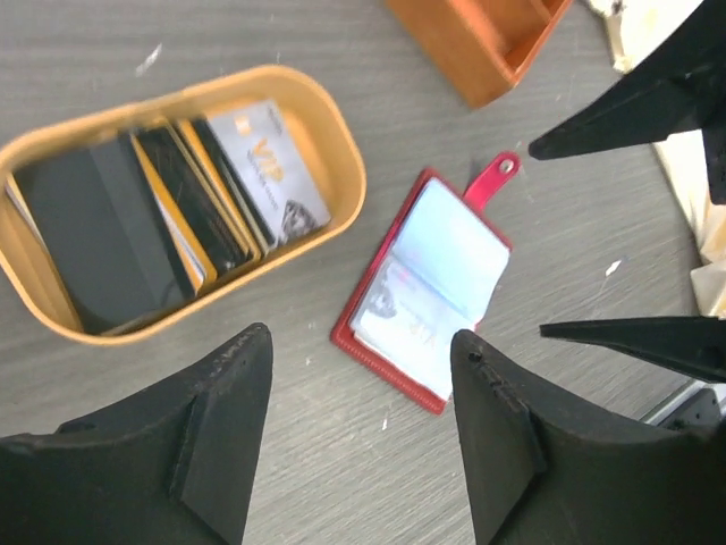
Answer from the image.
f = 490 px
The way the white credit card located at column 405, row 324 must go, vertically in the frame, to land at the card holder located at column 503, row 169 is up.
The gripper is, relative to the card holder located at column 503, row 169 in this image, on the left.
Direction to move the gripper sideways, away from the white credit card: left.
